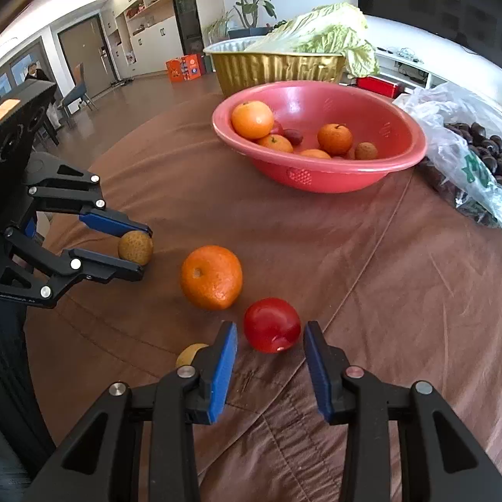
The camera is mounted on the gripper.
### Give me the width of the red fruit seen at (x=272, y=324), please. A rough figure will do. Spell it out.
thirty-one millimetres

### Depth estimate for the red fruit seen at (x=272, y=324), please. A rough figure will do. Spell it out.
one hundred nineteen millimetres

